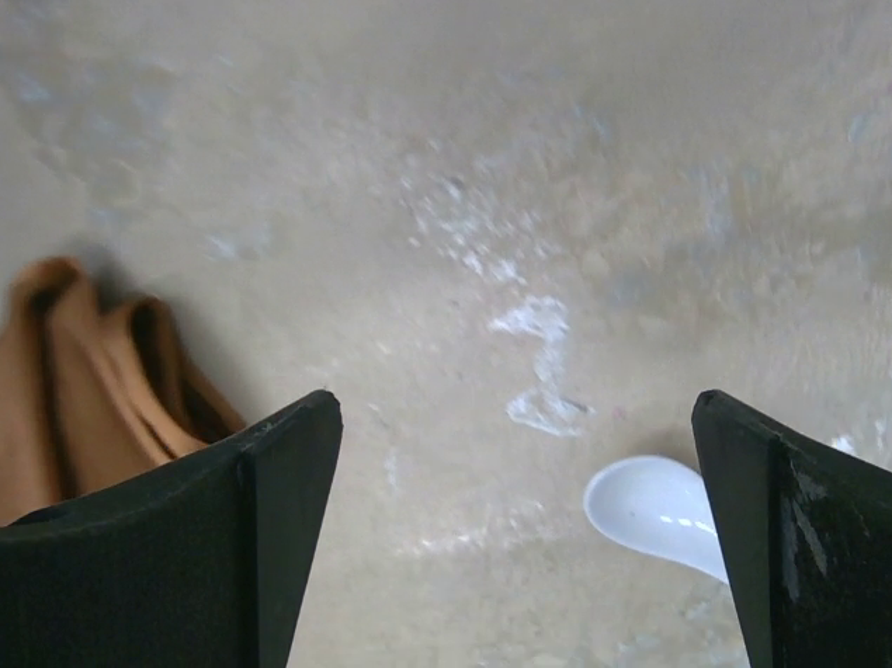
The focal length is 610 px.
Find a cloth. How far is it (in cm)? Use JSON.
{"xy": [96, 404], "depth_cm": 29.8}
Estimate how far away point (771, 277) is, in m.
0.221
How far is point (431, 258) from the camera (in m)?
0.258
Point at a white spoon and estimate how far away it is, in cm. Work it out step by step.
Pixel: (645, 500)
Opposite edges: (649, 555), (681, 465)
Size in the image = √((681 - 649)² + (555 - 465)²) = 96 px
Physical size ≈ 3.9 cm
Depth = focal length × physical size / size in the image = 610 × 3.9 / 96 = 24.8 cm
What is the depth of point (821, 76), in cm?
20.4
